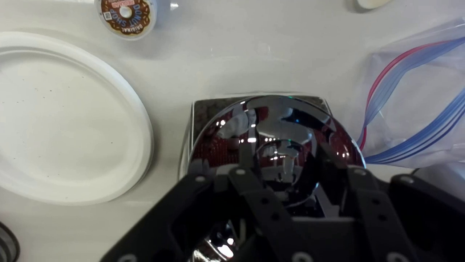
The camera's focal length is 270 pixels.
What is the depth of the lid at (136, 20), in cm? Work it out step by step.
Actual size ~ 4.6 cm
Edges: (101, 20), (156, 20)
Size in the image = 156 - 101 = 55 px
Depth = focal length * actual size / size in the image = 270 * 4.6 / 55 = 22.6 cm
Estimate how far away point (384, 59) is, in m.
0.31
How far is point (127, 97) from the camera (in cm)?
29.1
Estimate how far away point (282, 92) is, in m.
0.32
